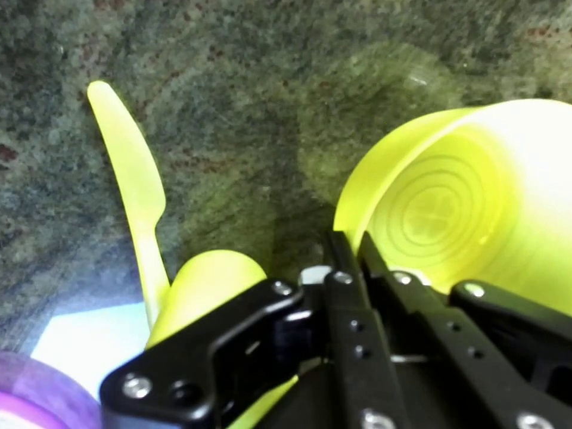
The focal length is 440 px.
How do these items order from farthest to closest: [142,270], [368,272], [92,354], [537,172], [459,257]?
[92,354] → [142,270] → [459,257] → [537,172] → [368,272]

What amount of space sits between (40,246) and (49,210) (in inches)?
1.00

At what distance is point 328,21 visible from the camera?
203 millimetres

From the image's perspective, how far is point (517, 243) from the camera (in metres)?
0.20

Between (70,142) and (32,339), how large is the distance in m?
0.14

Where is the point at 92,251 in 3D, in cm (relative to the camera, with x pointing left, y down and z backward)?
(11.2, 2.2, -24.8)

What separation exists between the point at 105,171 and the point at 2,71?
0.06 meters

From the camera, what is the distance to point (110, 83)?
0.674 ft

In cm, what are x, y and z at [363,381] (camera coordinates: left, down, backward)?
(-1.4, 3.0, -7.9)

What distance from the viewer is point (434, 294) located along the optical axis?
12.5cm

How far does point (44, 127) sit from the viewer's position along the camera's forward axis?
212 mm

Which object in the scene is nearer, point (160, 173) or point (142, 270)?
point (160, 173)

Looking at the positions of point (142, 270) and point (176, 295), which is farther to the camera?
point (142, 270)

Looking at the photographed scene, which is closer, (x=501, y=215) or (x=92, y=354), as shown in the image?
(x=501, y=215)

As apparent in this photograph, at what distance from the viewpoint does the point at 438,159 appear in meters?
0.19

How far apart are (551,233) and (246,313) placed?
15.1 centimetres

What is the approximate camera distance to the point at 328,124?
22.6cm

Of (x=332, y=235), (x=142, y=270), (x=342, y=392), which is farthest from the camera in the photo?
(x=142, y=270)

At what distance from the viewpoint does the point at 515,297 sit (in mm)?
120

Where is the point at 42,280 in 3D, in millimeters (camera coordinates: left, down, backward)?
(146, 40, -255)

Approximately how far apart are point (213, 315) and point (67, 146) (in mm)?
156

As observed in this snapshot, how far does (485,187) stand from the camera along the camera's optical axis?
7.99 inches

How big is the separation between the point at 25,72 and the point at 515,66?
0.23 m
